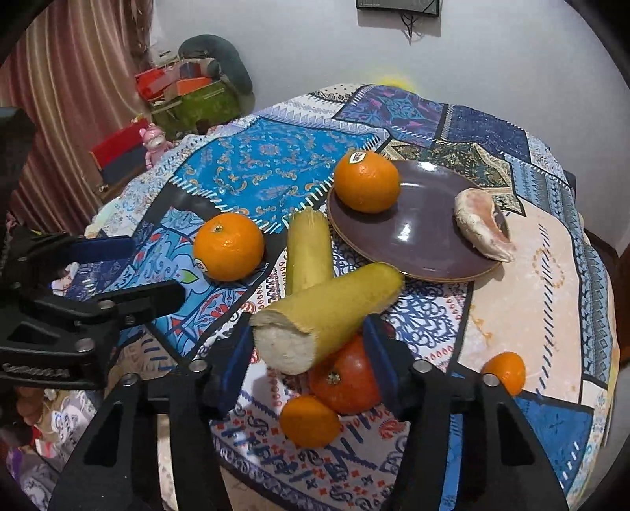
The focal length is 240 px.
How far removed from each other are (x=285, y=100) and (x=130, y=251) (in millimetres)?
1473

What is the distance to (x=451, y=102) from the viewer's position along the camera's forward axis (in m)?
0.87

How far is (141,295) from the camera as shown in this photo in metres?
0.09

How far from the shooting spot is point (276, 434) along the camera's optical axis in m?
0.12

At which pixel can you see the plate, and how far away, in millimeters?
[414, 244], 204 millimeters

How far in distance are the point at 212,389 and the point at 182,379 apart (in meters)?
0.01

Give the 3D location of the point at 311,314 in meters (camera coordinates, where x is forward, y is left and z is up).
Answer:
(0.107, -0.002, -0.024)

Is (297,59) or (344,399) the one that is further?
(297,59)

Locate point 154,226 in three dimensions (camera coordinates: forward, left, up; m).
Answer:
(0.276, 0.203, 0.045)

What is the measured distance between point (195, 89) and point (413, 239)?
4.797 feet

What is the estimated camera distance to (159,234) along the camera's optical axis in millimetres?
266

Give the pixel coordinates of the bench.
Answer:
(532,291)

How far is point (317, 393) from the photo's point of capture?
11.7 cm

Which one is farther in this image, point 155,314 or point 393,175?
point 393,175

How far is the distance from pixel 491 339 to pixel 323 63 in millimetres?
1419

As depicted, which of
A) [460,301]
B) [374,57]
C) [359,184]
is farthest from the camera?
[374,57]

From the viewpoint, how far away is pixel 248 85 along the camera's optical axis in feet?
3.92

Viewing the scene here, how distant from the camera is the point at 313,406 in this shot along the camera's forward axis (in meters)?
0.11

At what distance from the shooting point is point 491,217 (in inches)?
7.51
